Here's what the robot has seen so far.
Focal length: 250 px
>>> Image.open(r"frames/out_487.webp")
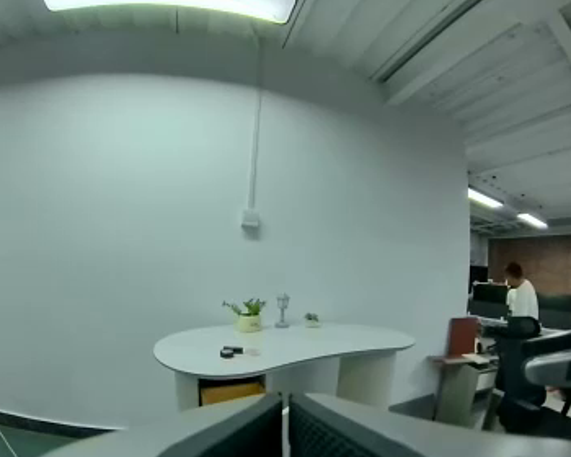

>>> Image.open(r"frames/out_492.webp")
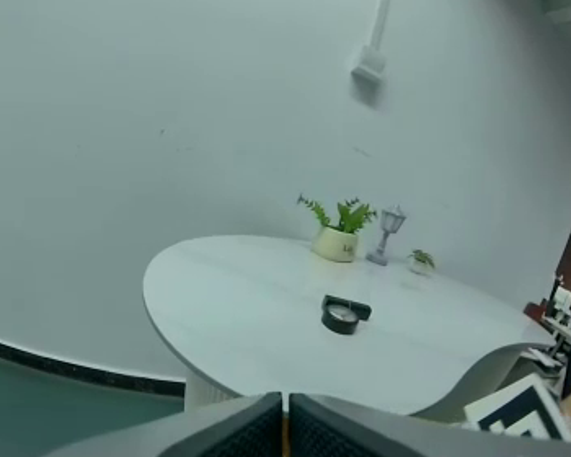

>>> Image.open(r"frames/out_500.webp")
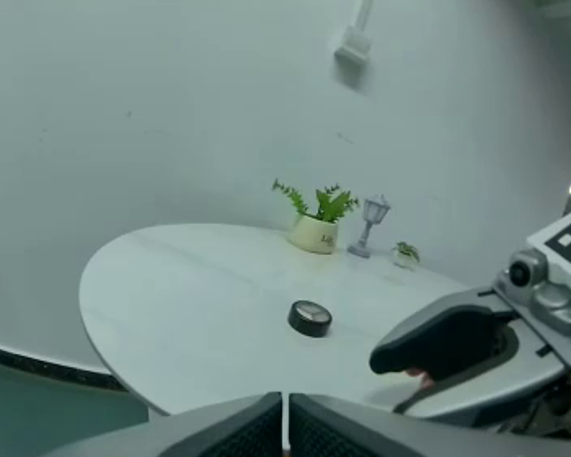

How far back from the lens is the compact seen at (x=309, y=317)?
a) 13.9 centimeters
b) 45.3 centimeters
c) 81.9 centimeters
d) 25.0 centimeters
d) 25.0 centimeters

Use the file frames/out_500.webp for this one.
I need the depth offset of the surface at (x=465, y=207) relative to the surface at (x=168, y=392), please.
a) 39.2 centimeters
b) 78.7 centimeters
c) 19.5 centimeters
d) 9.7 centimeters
b) 78.7 centimeters

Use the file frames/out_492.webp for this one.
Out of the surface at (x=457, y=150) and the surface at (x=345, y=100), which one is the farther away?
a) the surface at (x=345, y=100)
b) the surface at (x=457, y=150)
b) the surface at (x=457, y=150)

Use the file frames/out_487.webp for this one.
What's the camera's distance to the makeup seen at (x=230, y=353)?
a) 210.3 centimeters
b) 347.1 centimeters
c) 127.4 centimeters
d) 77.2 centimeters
d) 77.2 centimeters

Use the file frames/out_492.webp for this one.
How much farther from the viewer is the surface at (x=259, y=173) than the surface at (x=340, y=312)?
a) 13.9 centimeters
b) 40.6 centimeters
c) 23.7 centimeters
b) 40.6 centimeters

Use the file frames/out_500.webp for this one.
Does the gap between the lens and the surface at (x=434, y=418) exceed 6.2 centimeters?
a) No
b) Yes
b) Yes

